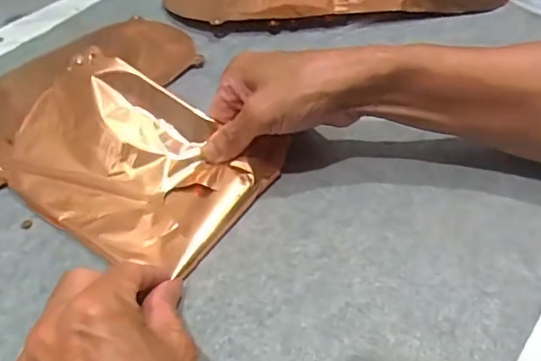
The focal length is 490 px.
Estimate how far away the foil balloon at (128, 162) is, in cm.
36.5
